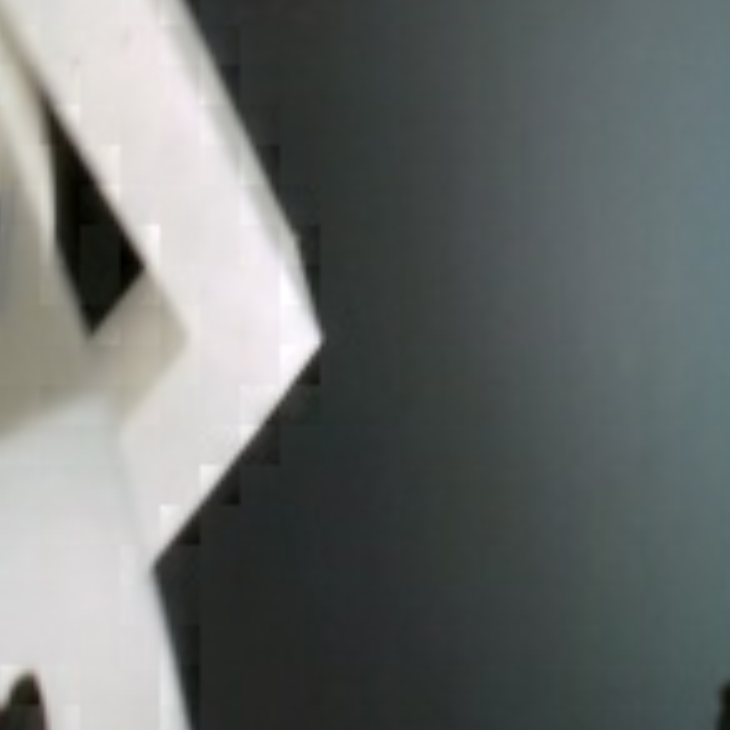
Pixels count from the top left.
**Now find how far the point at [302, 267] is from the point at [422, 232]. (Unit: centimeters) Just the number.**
3.1

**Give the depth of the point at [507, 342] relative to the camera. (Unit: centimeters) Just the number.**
21.9

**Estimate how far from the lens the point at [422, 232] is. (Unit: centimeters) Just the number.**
20.1

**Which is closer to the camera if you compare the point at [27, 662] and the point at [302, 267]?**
point at [27, 662]

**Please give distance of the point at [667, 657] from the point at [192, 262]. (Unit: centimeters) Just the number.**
20.3

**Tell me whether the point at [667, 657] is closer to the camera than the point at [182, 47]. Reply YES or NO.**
NO

